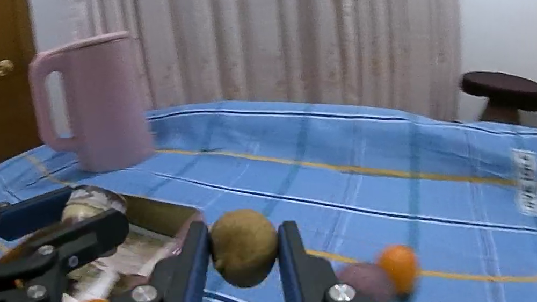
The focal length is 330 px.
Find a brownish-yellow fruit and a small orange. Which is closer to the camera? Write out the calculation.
Brownish-yellow fruit: pixel (242, 236), depth ≈ 10.9 cm
Small orange: pixel (397, 260), depth ≈ 21.5 cm
Depths: 10.9 < 21.5
Closer to the camera: brownish-yellow fruit
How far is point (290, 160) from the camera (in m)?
0.45
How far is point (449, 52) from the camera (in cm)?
198.1
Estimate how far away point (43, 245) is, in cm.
11.6
